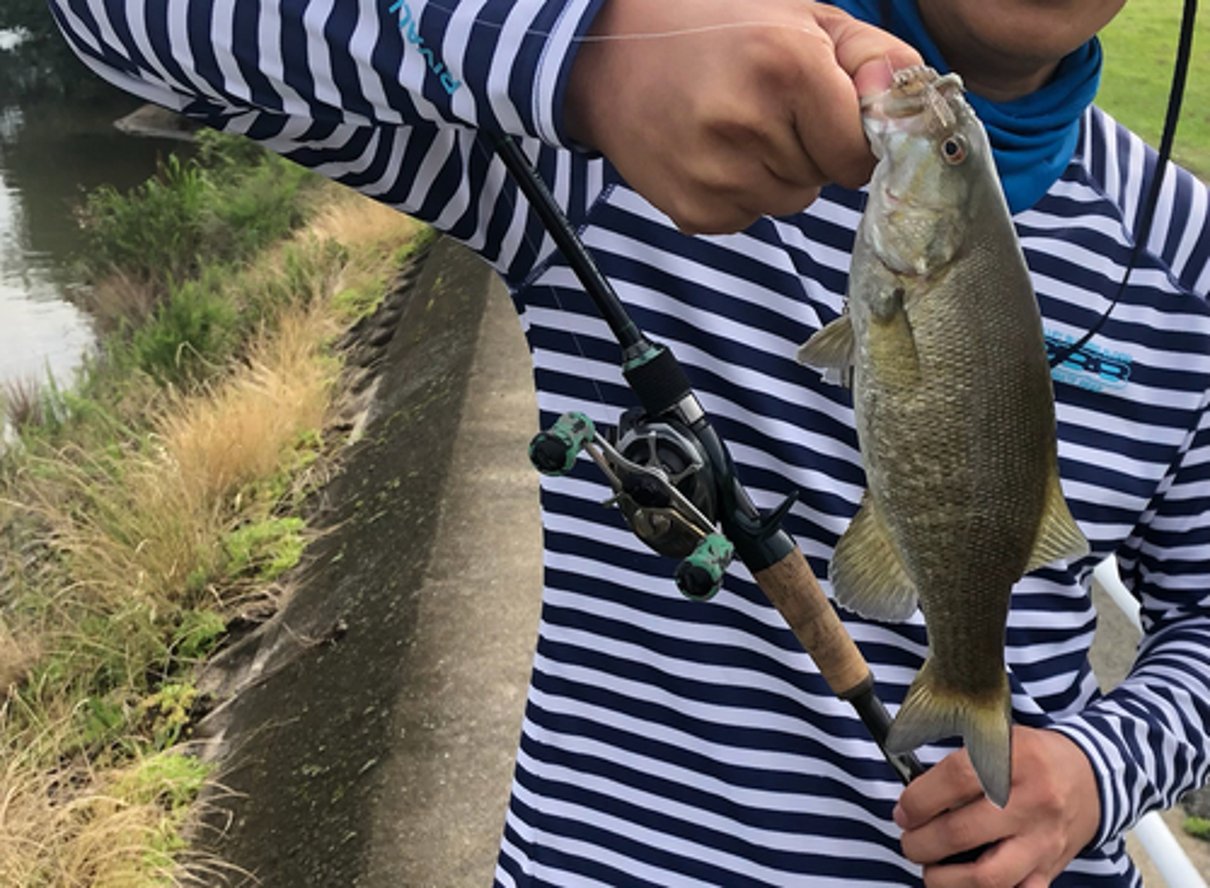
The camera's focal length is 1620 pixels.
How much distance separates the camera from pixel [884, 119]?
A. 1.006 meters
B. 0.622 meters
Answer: B
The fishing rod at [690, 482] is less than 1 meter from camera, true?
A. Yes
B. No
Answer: A
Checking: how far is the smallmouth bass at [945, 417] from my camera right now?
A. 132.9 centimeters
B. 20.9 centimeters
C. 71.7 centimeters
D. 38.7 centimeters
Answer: C
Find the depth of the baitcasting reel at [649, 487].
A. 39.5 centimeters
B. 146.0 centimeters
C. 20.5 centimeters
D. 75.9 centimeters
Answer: D
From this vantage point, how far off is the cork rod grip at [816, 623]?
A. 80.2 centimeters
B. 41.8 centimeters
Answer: A
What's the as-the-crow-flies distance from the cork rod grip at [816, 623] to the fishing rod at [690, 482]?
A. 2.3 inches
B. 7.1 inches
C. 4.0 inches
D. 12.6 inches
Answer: C
